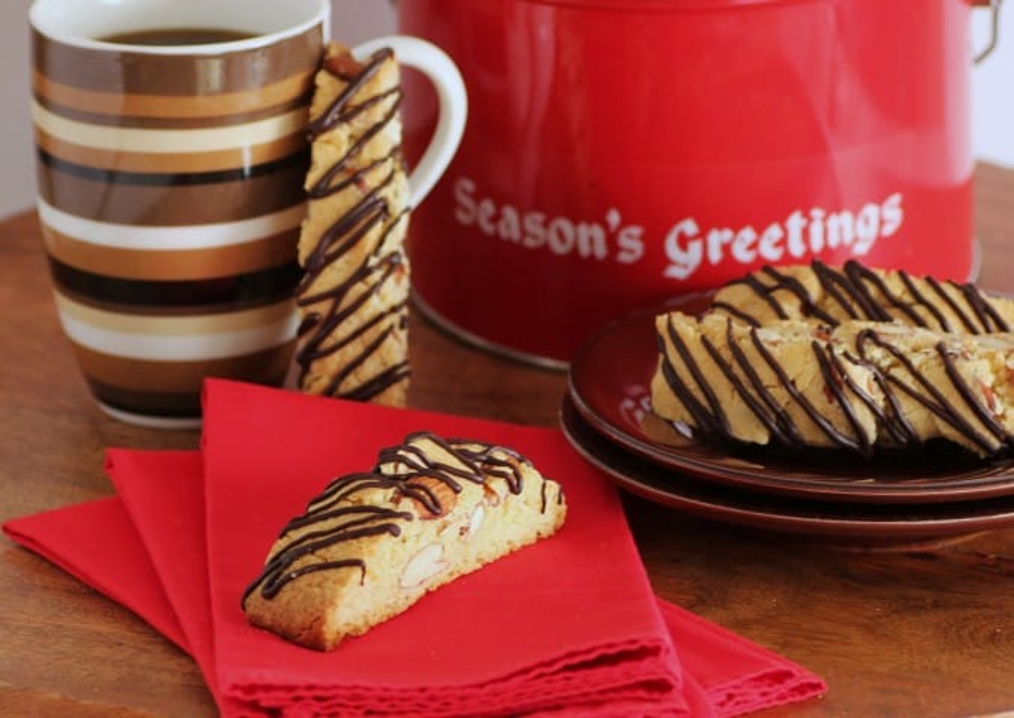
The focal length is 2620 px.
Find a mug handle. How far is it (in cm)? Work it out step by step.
Location: (446, 103)
Edge pixels: (416, 38), (432, 187)
Apparent size = √((432 - 416)² + (187 - 38)²) = 150 px
True size ≈ 4.5 cm
Distance from the camera = focal length · true size / apparent size = 2620 · 4.5 / 150 = 78.6 cm
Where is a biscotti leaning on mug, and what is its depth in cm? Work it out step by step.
Location: (356, 235)
Edge pixels: (350, 53), (353, 397)
Apparent size = √((353 - 350)² + (397 - 53)²) = 344 px
True size ≈ 10.0 cm
Distance from the camera = focal length · true size / apparent size = 2620 · 10.0 / 344 = 76.2 cm
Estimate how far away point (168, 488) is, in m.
0.73
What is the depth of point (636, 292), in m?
0.81
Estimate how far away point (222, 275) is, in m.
0.77
